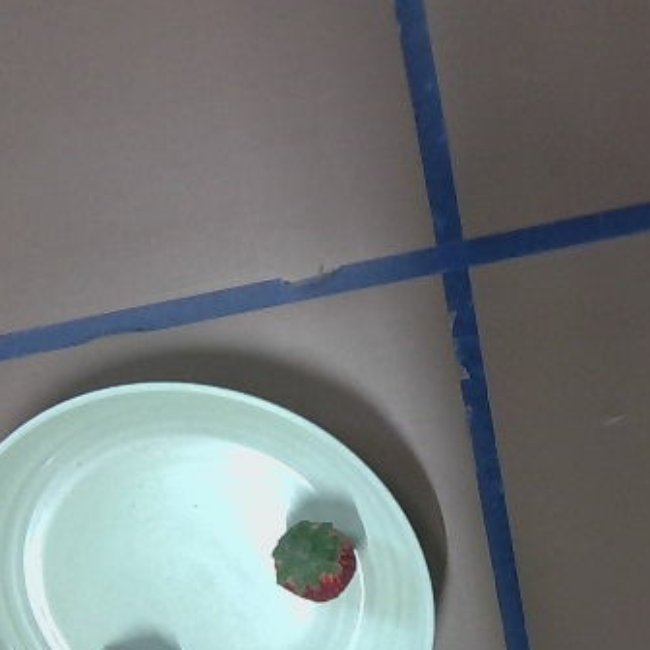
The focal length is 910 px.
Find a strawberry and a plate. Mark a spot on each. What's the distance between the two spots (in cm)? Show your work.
Strawberry: at (314, 556), depth ≈ 34.0 cm
Plate: at (120, 525), depth ≈ 36.7 cm
Gap in the image plane ≈ 8.1 cm
Depth gap = 36.7 − 34.0 = 2.7 cm
Distance = √(gap in the image plane² + depth gap²) = √(8.1² + 2.7²) = 8.5 cm
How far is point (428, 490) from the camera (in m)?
0.361
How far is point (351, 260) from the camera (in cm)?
32.8
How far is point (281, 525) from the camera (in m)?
0.363
